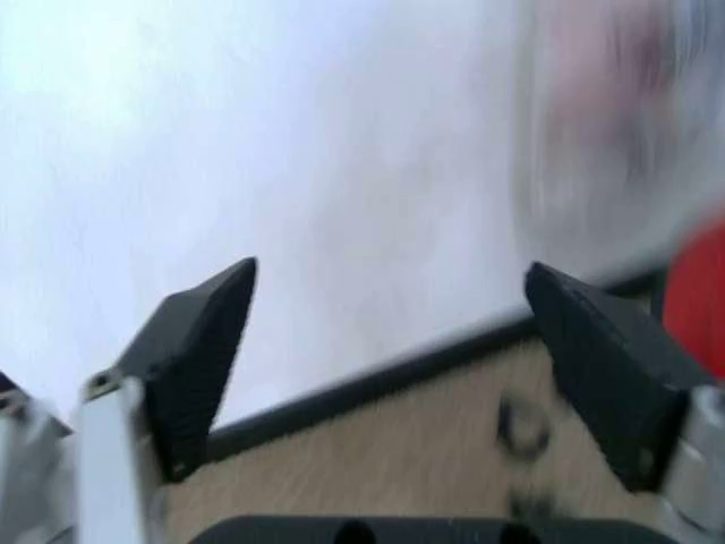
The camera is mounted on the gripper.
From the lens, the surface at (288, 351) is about four hundred eighty-five millimetres away.
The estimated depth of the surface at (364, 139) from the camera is three hundred fifty-eight millimetres.
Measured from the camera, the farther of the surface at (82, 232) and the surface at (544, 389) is the surface at (544, 389).
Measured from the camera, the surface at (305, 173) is three hundred sixty-seven millimetres away.
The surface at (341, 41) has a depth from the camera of three hundred thirteen millimetres.
